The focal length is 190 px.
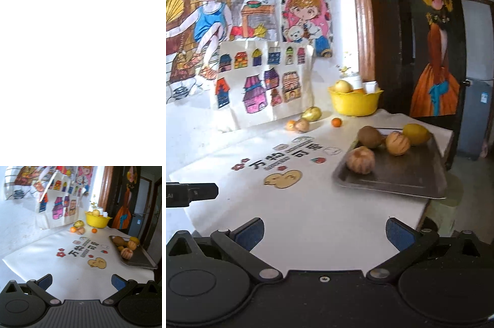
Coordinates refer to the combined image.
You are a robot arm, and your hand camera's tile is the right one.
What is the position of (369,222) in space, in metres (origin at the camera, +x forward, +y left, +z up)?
(0.238, -0.053, -0.077)

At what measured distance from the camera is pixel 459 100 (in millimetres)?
1169

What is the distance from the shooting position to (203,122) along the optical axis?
0.406 m

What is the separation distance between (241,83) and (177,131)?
217mm

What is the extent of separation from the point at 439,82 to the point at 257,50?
108.9 centimetres

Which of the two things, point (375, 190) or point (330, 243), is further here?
point (375, 190)

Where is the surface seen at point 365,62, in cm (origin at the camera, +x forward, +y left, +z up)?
(69.8, -14.9, 42.4)

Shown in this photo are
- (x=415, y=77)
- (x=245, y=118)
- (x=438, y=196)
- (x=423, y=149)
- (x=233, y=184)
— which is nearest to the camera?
(x=438, y=196)

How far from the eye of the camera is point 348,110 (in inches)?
25.74

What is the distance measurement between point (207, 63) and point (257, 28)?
18.5cm

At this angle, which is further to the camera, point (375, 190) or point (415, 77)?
point (415, 77)

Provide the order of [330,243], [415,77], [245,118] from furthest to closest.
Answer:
[415,77] > [245,118] > [330,243]

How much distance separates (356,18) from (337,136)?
0.565 metres

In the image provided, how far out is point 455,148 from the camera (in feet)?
4.695

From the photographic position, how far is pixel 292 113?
0.624m

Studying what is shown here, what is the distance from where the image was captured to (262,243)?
0.209m

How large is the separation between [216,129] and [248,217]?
0.321 meters

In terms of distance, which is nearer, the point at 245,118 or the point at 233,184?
the point at 233,184

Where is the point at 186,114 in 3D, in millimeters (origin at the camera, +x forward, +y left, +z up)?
(361, 358, 130)

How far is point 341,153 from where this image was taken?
0.422 m

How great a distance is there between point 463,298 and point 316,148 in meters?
0.432

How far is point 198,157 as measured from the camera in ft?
1.370

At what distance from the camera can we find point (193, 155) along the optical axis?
405 millimetres
